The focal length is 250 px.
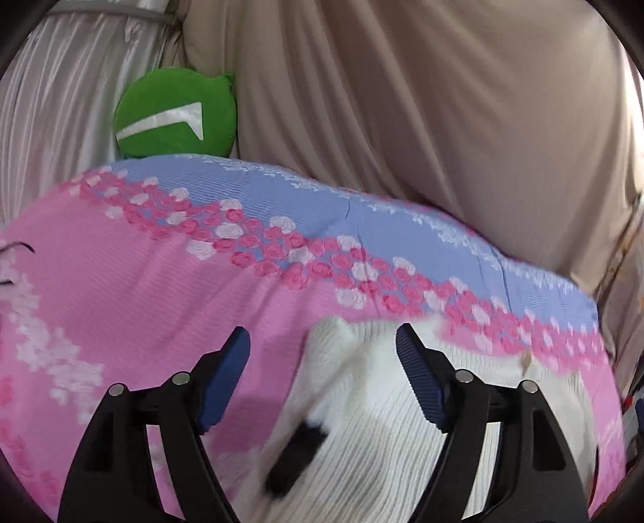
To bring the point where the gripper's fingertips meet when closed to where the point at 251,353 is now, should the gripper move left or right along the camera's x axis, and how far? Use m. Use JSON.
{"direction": "left", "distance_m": 0.058}

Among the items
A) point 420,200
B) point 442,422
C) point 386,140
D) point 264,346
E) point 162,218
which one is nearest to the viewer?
point 442,422

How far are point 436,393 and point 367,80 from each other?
53.7 cm

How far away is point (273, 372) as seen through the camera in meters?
0.184

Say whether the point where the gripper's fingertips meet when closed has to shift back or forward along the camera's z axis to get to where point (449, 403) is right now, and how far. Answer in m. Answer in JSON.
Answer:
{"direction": "back", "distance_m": 0.066}

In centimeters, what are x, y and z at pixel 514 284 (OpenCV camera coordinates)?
(40.3, 4.8, 39.7)

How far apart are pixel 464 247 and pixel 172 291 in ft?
1.635

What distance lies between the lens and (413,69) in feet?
1.135

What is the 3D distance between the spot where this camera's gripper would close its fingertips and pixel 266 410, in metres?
0.090

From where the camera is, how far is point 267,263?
28.7cm

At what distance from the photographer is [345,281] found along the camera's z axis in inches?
11.73

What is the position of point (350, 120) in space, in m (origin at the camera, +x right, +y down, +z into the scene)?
(0.065, -0.310, 0.480)

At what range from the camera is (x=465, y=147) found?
1.331 ft

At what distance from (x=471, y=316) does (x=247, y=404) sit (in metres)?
0.307

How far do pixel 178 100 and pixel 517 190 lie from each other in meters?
0.838

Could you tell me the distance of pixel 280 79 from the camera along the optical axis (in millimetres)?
453

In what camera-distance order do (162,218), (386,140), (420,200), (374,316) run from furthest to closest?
(420,200) → (386,140) → (162,218) → (374,316)

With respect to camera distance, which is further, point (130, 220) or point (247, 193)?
point (247, 193)

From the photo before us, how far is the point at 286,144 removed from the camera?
0.558 m

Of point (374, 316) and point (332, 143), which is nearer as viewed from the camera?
point (374, 316)

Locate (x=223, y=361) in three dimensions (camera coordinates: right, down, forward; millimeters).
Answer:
(-37, 38, 83)

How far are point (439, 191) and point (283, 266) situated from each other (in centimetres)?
41.8

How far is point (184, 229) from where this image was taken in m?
0.296

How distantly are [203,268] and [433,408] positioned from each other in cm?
25.4

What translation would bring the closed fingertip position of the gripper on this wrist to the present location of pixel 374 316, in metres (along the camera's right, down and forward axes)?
(0.059, 0.026, 0.133)

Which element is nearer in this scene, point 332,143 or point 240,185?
point 240,185

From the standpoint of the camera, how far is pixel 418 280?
338 mm
